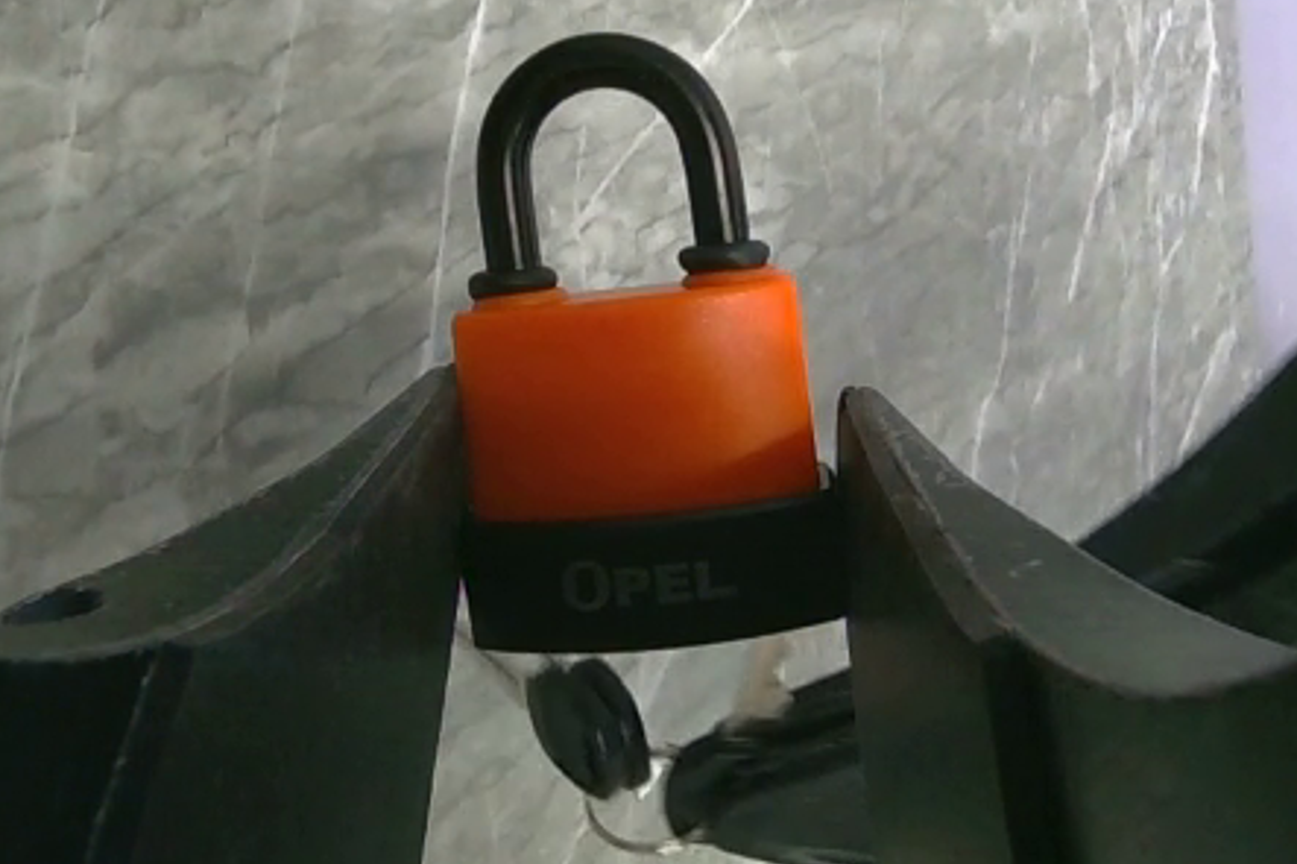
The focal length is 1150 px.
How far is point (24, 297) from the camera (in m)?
0.189
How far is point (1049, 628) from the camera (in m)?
0.073
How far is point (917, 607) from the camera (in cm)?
8.6
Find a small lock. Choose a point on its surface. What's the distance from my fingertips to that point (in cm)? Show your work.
Where the fingertips would meet: pixel (665, 407), depth ≈ 14.9 cm
Small lock: pixel (651, 511), depth ≈ 13.2 cm
Ahead = object depth − fingertip depth = 13.2 − 14.9 = -1.7 cm
Right of the fingertips ≈ -0.1 cm
Down from the fingertips ≈ 1.0 cm
Distance = √(ahead² + right² + down²) = √((-1.7)² + (-0.1)² + 1.0²) = 2.0 cm
